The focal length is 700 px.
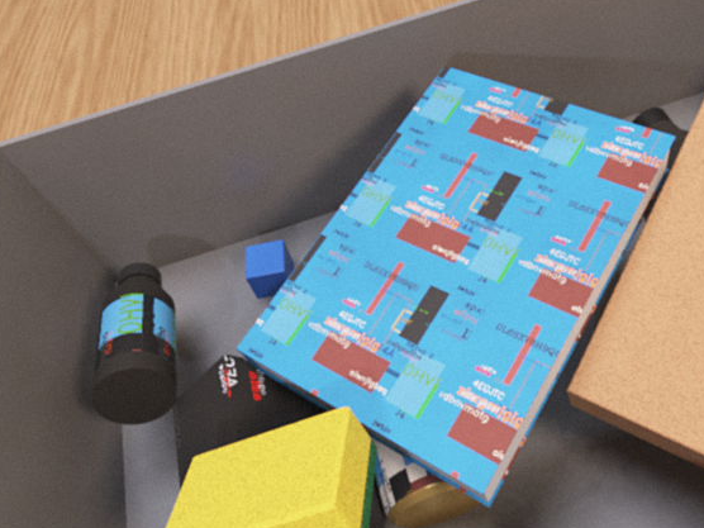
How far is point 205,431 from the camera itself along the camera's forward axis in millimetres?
413

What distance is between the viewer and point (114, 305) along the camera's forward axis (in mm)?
471

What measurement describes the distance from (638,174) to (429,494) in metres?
0.22

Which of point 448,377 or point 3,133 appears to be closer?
point 448,377

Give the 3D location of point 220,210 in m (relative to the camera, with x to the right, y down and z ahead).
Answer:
(-0.107, -0.044, 0.582)

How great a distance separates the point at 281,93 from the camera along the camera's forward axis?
50.3cm

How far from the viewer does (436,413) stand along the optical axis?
0.35 metres

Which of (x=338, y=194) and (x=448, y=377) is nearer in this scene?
(x=448, y=377)

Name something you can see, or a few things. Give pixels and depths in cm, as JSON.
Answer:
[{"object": "sponge", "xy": [280, 493], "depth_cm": 30.9}, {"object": "book", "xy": [462, 274], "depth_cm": 38.9}, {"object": "bottle", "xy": [136, 350], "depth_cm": 43.4}]

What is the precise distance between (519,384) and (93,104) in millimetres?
606

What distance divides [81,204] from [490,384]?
0.35m

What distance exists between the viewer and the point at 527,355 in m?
0.35

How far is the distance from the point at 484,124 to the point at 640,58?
21.1 cm

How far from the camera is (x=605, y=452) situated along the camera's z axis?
0.45 metres

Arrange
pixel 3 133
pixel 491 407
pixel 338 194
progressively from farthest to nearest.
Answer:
pixel 3 133, pixel 338 194, pixel 491 407

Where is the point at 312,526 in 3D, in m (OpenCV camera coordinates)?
(-0.016, 0.109, 0.296)

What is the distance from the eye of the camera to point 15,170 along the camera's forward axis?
0.50 meters

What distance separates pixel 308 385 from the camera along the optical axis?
38.0cm
